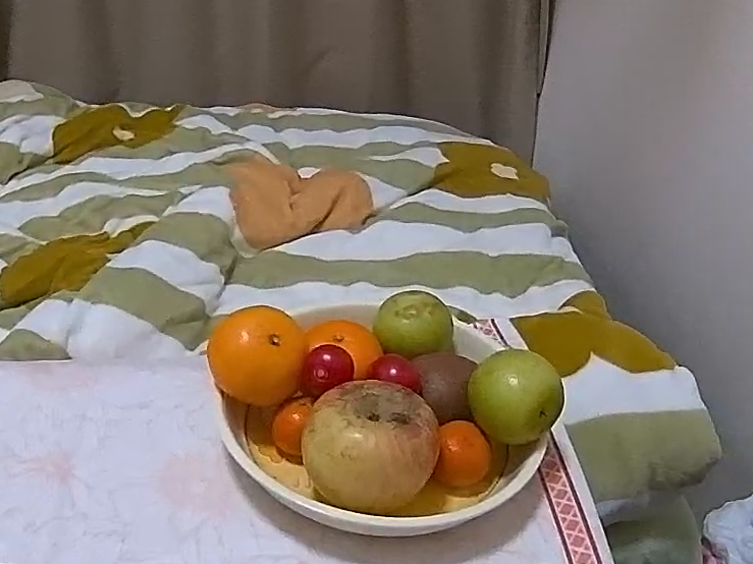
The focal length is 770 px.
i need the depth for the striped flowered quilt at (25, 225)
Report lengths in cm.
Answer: 104.6
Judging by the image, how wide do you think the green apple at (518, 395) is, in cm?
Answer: 5.3
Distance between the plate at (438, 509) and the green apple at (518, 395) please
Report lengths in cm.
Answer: 7.7
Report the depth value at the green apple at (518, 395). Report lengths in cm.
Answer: 40.1
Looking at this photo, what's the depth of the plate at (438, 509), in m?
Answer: 0.413
